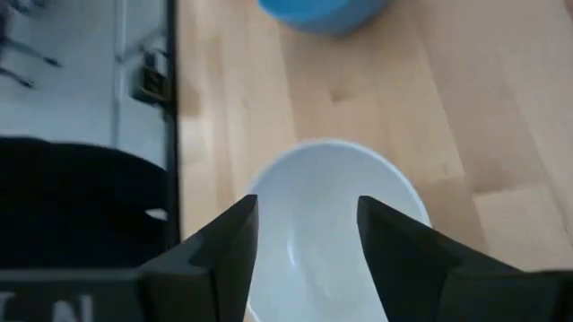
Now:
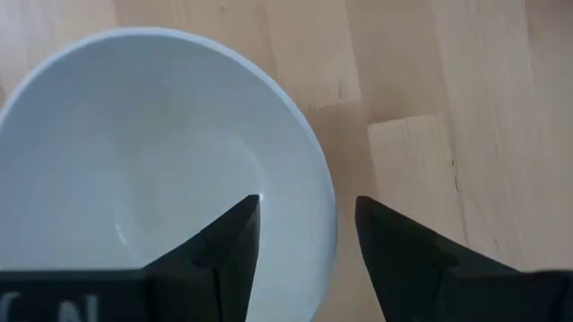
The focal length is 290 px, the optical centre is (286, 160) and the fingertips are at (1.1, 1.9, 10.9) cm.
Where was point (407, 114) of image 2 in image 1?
[508, 184]
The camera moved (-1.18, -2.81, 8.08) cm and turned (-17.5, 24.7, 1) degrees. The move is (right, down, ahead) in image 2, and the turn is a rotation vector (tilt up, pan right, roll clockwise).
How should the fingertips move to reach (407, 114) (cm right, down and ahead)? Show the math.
Match in image 1: (508, 184)
Lens distortion: small
With the camera's turn undone = (508, 184) rotated by (17.5, -24.7, -1) degrees = (353, 95)
Disparity in x = 353 − 407 = -54 px
Pixels from centre = 353 − 286 = 67 px
Depth = (focal length × move right − pixels from centre × move ahead) ÷ disparity = (290 × (-1.18) − 67 × 8.08) ÷ (-54) = (-342.2 − 541.36) ÷ (-54) = -883.56 ÷ (-54) = 16.4 cm
Right of the camera = (x − centre x) × depth ÷ focal length = (407 − 286) × 16.4 ÷ 290 = 6.8 cm
Down from the camera = (y − centre y) × depth ÷ focal length = (114 − 160) × 16.4 ÷ 290 = -2.6 cm
Offset = (right, down, depth) − fingertips = (6.8, -2.6, 16.4) − (1.1, 1.9, 10.9) = (5.7, -4.5, 5.5) cm
Would closing now pinch that exact spot? no
